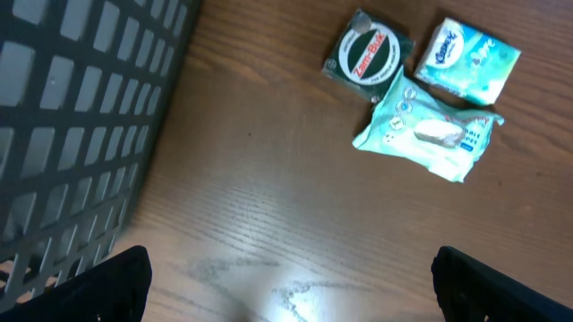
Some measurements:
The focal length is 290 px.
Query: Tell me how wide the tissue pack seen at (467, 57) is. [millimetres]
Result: 75 millimetres
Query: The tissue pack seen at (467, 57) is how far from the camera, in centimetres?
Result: 25.8 centimetres
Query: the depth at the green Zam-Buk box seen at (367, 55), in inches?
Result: 10.5 inches
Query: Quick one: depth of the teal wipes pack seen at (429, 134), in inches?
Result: 10.7 inches
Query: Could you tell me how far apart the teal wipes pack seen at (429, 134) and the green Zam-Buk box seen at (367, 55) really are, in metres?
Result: 0.093 metres
